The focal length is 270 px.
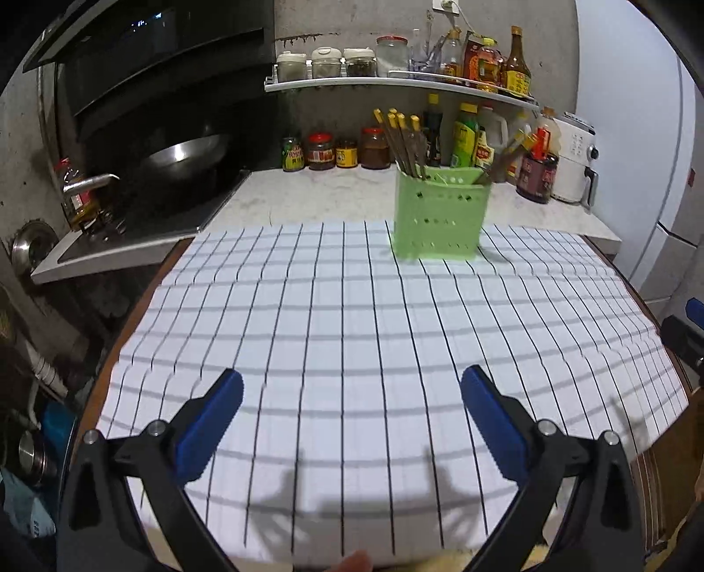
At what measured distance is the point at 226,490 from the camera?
0.571 feet

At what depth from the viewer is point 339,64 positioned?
1.744 feet

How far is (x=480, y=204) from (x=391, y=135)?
165 millimetres

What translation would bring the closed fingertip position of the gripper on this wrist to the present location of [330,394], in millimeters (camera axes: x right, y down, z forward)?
(-20, 60, 121)

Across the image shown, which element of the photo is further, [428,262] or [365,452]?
[428,262]

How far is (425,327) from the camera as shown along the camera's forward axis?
12.31 inches

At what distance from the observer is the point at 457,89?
53.3 centimetres

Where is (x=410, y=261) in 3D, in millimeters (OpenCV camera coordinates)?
(90, -53, 405)

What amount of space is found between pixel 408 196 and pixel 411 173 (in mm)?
33

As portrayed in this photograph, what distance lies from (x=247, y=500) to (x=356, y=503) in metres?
0.09

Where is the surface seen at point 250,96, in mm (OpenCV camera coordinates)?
(-308, -613, 622)

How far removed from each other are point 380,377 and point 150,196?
76.5 cm

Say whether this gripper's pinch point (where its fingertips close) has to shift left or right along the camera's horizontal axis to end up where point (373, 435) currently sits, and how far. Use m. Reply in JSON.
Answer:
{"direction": "right", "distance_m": 0.021}

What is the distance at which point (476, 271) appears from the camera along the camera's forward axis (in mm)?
385

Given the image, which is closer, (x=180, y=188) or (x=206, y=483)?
(x=206, y=483)

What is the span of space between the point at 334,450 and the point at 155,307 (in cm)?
33.6

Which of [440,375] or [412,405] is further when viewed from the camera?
[440,375]

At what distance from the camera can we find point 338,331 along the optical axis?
31.1 cm

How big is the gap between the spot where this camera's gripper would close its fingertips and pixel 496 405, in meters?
0.07

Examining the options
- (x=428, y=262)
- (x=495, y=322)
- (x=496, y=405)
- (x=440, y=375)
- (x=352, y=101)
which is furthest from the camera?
(x=352, y=101)

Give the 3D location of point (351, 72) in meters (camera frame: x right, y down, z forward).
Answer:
(0.001, -0.607, 0.549)

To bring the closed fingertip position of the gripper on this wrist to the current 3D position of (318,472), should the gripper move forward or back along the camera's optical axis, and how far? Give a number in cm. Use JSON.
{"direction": "forward", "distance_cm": 6.4}

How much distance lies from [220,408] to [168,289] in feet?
1.24

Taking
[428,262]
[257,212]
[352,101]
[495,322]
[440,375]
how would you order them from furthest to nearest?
[352,101] → [257,212] → [428,262] → [495,322] → [440,375]

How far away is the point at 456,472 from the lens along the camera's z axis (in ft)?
0.62

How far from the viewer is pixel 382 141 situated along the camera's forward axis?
0.71 m

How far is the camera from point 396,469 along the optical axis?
196 millimetres
